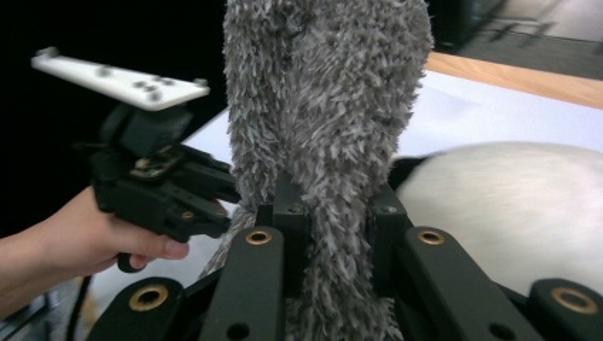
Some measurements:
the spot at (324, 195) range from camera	80 millimetres
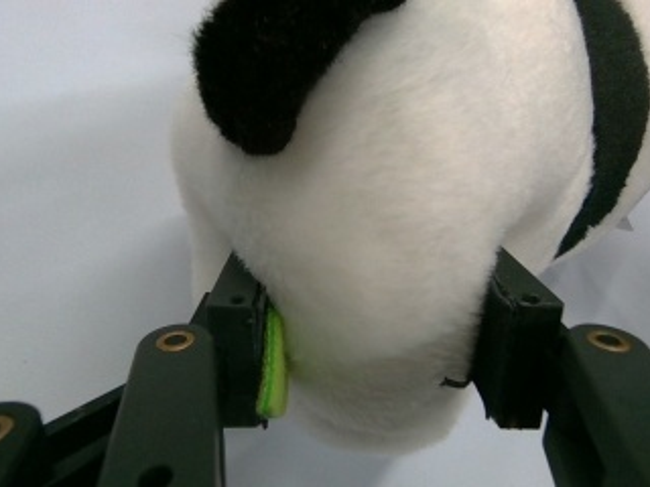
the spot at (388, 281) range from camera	78 millimetres
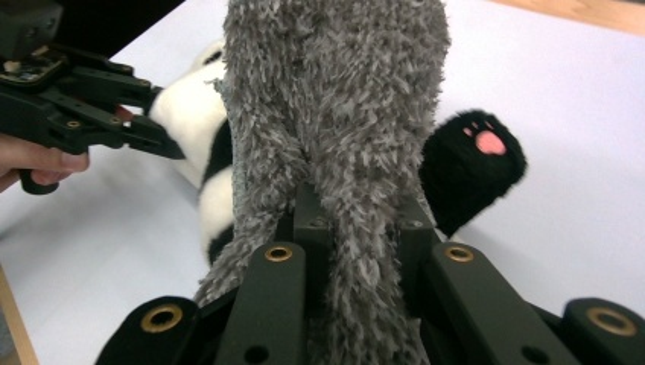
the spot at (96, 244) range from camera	302 millimetres
